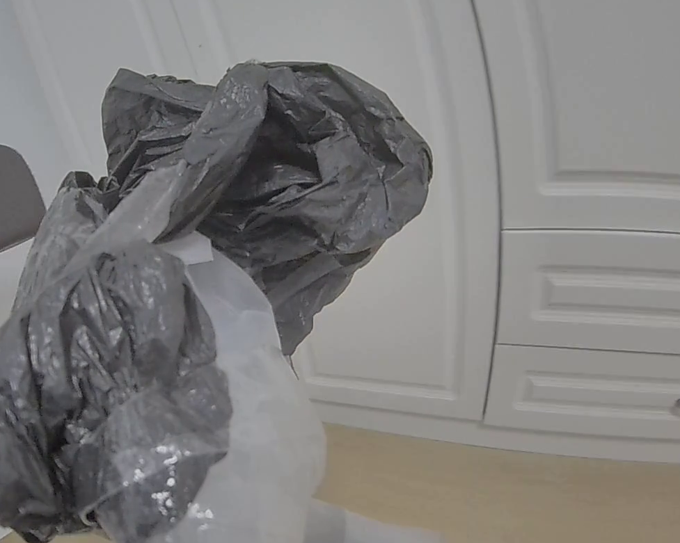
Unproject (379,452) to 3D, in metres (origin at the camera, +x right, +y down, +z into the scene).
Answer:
(0.099, 0.369, 0.710)

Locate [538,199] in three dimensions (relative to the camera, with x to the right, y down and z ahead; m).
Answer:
(0.265, -0.098, 0.479)

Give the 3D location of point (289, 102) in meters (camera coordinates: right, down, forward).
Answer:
(-0.010, -0.041, 0.085)

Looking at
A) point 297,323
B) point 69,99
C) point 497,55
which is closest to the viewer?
point 297,323

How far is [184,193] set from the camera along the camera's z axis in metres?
0.064

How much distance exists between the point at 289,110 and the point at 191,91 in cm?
3.3

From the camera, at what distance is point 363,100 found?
0.297 feet

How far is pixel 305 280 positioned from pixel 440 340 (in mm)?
566

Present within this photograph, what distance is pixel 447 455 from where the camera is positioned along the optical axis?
686mm

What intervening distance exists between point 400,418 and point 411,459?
0.287ft

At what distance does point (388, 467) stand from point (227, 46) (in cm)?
79.1

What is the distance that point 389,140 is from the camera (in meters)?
0.090

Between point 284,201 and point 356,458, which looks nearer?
point 284,201

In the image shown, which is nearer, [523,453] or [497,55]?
[497,55]

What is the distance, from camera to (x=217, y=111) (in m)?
0.075

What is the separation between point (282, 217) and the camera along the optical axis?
0.253 feet

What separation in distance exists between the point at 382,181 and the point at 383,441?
2.494ft

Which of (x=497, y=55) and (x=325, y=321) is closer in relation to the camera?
(x=497, y=55)

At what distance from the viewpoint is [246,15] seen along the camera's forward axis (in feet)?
1.511

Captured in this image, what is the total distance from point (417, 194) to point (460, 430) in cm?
71.4

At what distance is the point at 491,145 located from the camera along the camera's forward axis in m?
0.469

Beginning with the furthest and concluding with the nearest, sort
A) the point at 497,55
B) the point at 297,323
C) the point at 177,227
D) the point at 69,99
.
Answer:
the point at 69,99
the point at 497,55
the point at 297,323
the point at 177,227

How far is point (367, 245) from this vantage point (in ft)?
0.277
